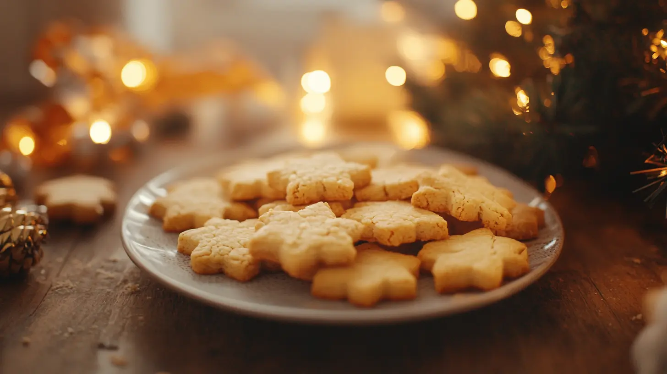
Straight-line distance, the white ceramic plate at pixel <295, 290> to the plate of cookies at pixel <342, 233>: 1.6 inches.
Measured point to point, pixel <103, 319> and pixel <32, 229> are 3.4 inches apart.
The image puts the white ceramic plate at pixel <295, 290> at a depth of 19.0 inches.
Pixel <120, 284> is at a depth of 21.5 inches.
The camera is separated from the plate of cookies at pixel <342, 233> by 18.9 inches.
